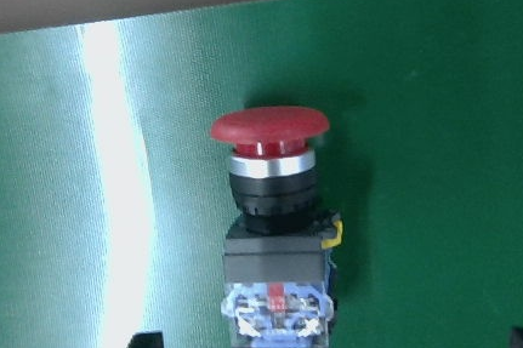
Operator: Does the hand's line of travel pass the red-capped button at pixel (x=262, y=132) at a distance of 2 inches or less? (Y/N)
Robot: N
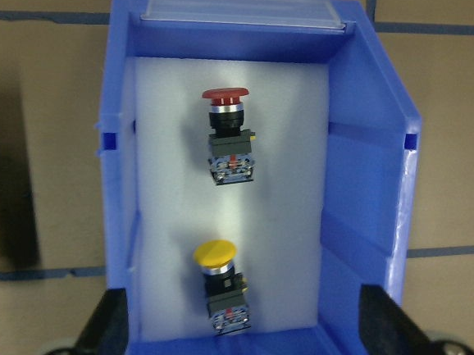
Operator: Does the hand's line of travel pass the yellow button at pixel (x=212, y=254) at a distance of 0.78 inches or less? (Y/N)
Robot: N
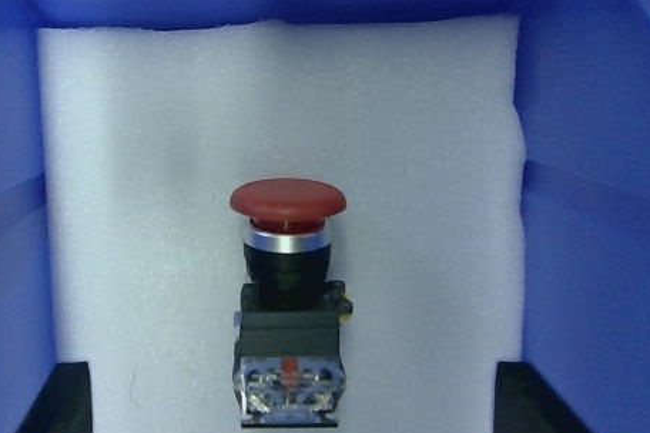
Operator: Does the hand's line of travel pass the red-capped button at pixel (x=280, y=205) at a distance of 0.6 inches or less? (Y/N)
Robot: N
